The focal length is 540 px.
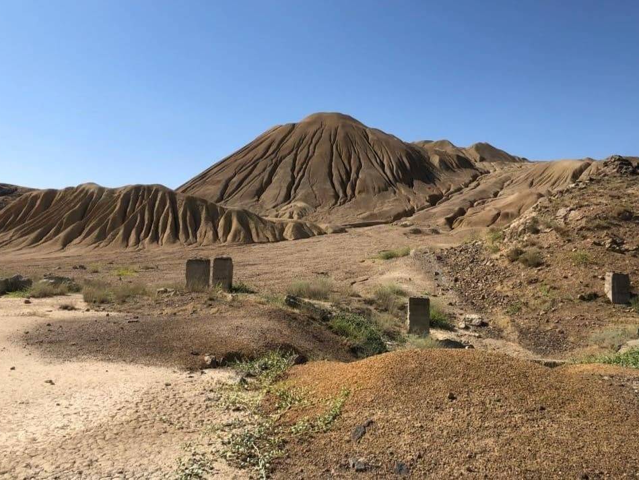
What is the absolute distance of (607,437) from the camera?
4.14 metres

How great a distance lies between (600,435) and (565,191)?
1988cm

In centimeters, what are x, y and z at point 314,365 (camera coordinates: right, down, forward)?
(-6, 166, 716)

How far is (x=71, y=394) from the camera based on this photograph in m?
6.15

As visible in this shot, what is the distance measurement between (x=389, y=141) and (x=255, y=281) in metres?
61.4

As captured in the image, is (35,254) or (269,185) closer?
(35,254)

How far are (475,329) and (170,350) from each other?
29.5 ft

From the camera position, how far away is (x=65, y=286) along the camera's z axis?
1547cm

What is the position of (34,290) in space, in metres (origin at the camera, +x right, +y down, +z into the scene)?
(-7.55, 1.33, 14.44)

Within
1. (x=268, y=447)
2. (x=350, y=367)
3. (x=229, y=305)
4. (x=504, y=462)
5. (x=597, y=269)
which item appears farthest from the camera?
(x=597, y=269)

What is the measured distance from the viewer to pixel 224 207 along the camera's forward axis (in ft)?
148

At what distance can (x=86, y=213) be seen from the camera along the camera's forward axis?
42465 millimetres

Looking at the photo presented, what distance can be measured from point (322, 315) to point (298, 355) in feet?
13.6

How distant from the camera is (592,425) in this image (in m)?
4.34

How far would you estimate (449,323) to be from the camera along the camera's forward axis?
1472 centimetres

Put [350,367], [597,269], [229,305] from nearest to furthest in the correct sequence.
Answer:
1. [350,367]
2. [229,305]
3. [597,269]

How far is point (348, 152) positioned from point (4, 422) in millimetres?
71924

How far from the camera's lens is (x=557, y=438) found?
415 cm

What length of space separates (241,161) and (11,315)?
65722 mm

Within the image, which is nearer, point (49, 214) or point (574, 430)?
point (574, 430)

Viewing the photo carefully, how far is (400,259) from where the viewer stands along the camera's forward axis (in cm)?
2430

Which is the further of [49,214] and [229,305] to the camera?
[49,214]

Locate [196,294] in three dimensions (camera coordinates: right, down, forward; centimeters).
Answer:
(-302, 133, 1327)
